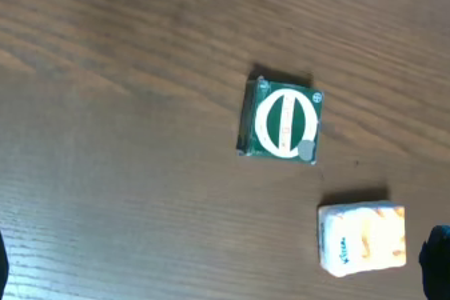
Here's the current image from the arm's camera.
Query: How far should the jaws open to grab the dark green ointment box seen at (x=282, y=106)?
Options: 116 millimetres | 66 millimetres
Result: 66 millimetres
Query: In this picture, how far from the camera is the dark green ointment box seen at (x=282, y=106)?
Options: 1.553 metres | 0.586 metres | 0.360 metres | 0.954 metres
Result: 0.360 metres
